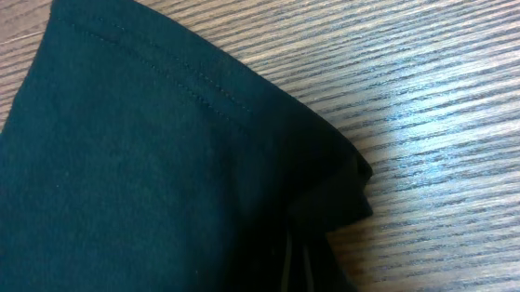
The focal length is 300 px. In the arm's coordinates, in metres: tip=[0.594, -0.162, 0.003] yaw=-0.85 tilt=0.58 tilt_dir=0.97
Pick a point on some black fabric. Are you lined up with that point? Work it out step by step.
Black fabric: at (170, 163)
Spot straight below the gripper: (298, 229)
Gap right in the picture ≈ -0.045 m
Gap up in the picture ≈ 0.021 m
Picture right, in the arm's axes = (cos(yaw), sin(yaw)) = (cos(-0.85), sin(-0.85)) = (0.660, -0.751)
Picture up, in the arm's axes = (-sin(yaw), cos(yaw)) = (0.751, 0.660)
Move = gap right × picture right + gap up × picture up = -0.045 × (0.660, -0.751) + 0.021 × (0.751, 0.660) = (-0.014, 0.048) m
Target = tip + move = (0.594, -0.162) + (-0.014, 0.048) = (0.580, -0.114) m
Length of the move = √((-0.014)² + 0.048²) = 0.050 m
Lined up (within 0.02 m)? 0.050 ≥ 0.02, so no
